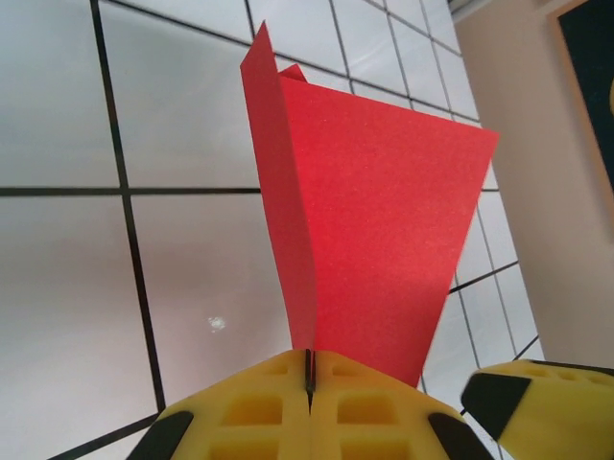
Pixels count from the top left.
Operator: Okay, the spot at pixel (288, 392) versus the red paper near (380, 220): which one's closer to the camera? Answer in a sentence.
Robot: When the spot at pixel (288, 392) and the red paper near (380, 220) are compared by distance to the camera, the closer is the spot at pixel (288, 392).
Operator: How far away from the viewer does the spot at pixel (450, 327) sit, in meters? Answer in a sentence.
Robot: The spot at pixel (450, 327) appears at a camera distance of 0.347 metres.
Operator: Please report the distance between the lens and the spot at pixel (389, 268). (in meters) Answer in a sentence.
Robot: The picture puts the spot at pixel (389, 268) at a depth of 0.122 metres.
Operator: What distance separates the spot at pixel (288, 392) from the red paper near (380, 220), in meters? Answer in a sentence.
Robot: Measured point to point, the spot at pixel (288, 392) and the red paper near (380, 220) are 0.063 metres apart.
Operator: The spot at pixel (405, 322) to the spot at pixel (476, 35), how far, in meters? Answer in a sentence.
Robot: The distance separating the spot at pixel (405, 322) and the spot at pixel (476, 35) is roughly 0.620 metres.
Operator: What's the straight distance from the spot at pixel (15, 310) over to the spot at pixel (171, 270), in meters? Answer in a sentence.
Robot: distance from the spot at pixel (15, 310) to the spot at pixel (171, 270) is roughly 0.061 metres
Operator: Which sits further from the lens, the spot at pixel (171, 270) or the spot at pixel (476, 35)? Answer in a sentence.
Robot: Between the spot at pixel (476, 35) and the spot at pixel (171, 270), the one lying at greater depth is the spot at pixel (476, 35).
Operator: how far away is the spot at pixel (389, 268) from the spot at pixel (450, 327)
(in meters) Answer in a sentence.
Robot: distance from the spot at pixel (450, 327) to the spot at pixel (389, 268) is roughly 0.260 metres
